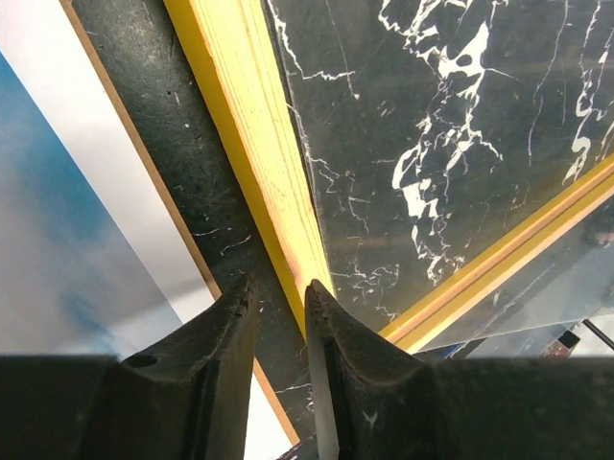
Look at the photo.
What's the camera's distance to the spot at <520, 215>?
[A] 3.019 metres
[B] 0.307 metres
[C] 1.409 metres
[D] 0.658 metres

[B] 0.307 metres

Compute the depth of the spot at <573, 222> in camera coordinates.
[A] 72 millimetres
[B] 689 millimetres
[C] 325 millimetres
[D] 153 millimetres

[C] 325 millimetres

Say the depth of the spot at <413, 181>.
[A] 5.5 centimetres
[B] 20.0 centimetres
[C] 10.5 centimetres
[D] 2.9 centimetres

[B] 20.0 centimetres

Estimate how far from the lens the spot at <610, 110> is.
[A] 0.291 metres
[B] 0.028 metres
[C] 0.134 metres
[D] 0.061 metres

[A] 0.291 metres

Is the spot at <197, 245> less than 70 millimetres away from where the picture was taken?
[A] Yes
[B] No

[B] No

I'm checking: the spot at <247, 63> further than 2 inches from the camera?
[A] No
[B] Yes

[B] Yes

